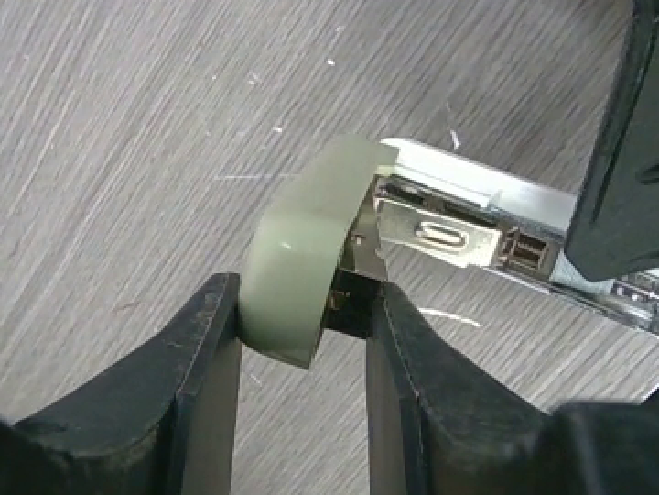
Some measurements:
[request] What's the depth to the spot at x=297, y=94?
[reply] 11.3 inches
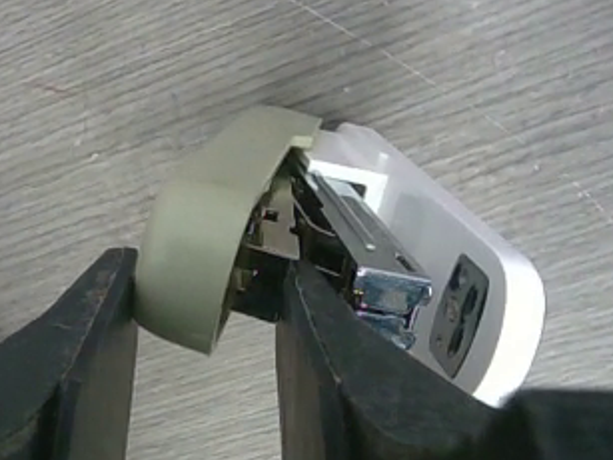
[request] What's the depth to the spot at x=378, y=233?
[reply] 6.1 inches
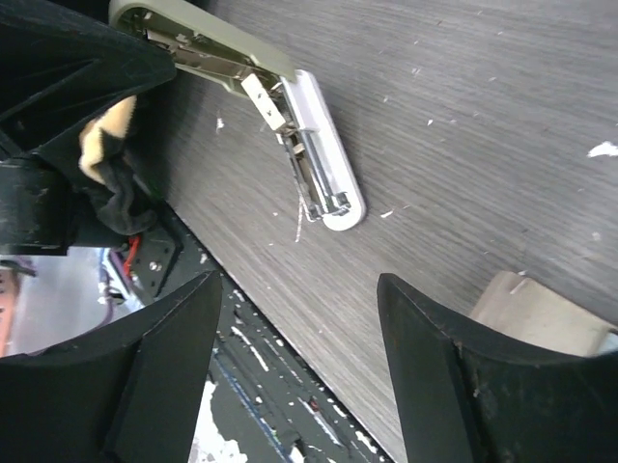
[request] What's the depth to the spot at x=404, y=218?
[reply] 8.7 inches
